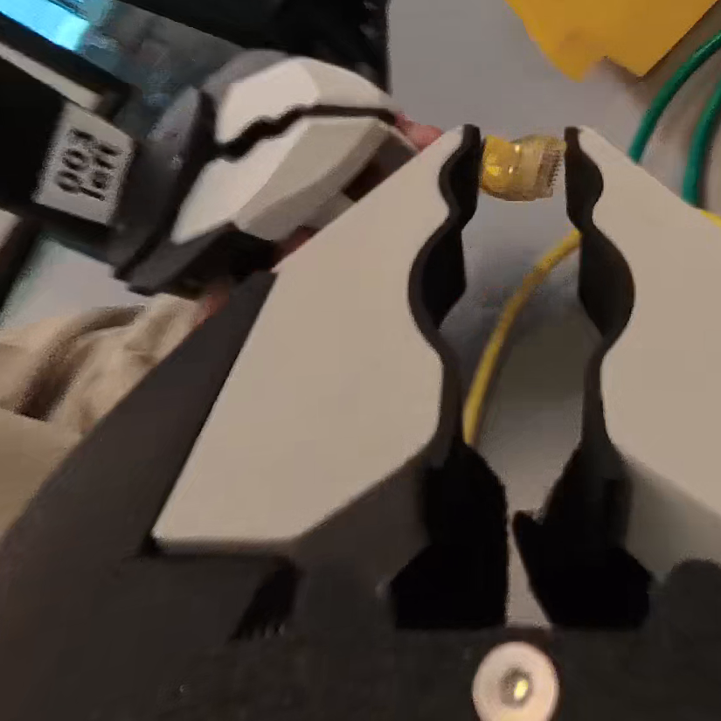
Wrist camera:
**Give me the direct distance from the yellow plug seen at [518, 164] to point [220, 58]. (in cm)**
Around 461.2 centimeters.

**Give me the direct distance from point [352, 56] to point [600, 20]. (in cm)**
Around 97.5 centimeters.

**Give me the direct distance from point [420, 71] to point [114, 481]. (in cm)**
Around 52.1 centimeters.

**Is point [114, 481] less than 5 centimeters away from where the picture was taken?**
no

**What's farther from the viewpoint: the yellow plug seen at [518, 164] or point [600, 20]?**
Point [600, 20].

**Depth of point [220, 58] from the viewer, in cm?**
428.1 centimeters.

